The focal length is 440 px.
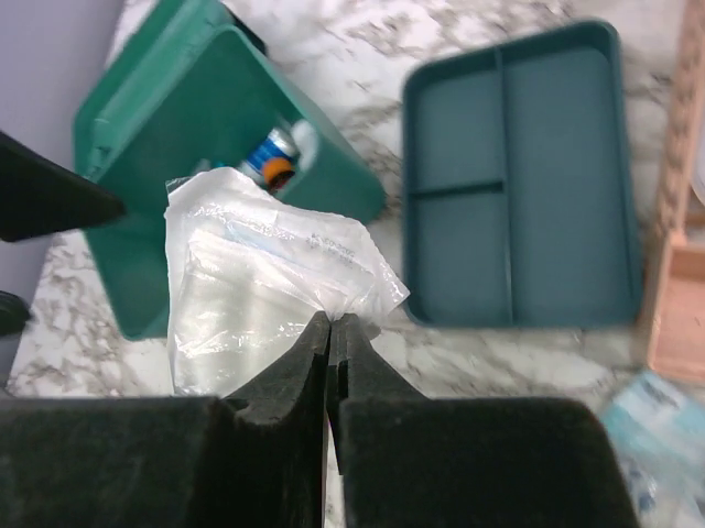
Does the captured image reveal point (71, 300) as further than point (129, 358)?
Yes

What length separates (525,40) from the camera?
1.043ft

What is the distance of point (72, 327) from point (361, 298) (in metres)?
0.562

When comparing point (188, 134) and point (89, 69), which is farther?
point (89, 69)

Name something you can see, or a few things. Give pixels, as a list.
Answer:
- clear plastic bag (270, 281)

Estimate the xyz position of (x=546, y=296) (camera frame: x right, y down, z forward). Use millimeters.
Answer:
(137, 22, 307)

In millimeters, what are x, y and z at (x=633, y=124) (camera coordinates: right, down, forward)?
(195, -99, 299)

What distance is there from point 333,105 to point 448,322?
23.7 centimetres

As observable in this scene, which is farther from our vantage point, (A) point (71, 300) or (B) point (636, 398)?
(A) point (71, 300)

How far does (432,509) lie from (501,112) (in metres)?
0.356

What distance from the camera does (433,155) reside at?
0.361 meters

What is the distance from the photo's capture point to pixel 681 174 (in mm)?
222

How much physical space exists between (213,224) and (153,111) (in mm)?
248

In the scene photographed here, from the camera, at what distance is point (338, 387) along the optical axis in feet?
0.276

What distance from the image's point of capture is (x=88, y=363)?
535 millimetres

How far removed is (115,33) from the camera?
64.1 cm

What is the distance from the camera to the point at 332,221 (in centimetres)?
15.5

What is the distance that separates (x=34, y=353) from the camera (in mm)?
594
